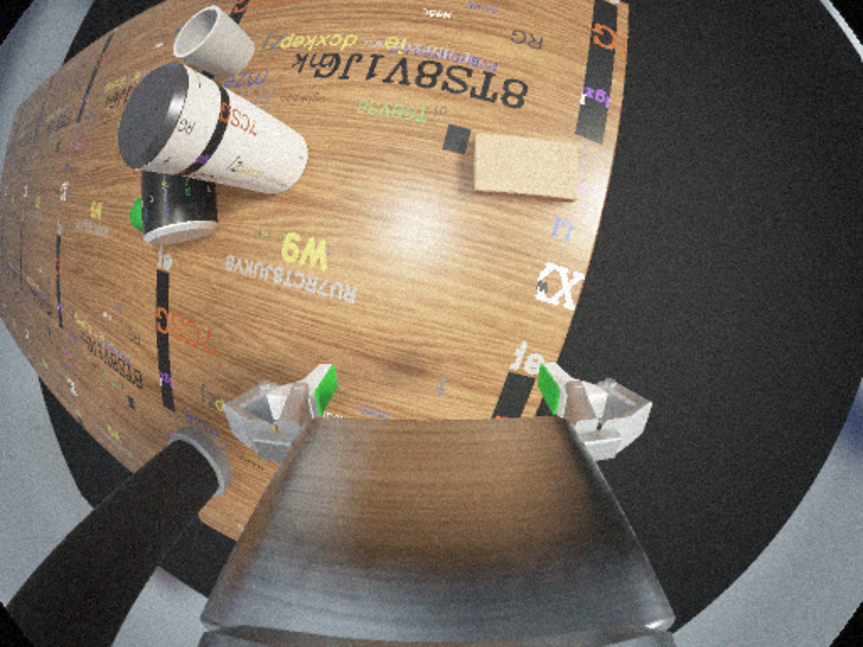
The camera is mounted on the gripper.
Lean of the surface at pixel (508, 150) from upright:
90 deg
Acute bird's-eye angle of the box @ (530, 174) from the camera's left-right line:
2 deg
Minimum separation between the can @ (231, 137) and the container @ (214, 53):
9 centimeters
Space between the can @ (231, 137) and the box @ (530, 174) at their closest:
12 centimeters
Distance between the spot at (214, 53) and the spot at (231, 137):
14 centimeters
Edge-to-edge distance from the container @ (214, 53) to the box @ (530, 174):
22 centimeters
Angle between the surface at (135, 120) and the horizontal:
0 deg
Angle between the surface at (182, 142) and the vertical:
0 deg
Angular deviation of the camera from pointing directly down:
14 deg
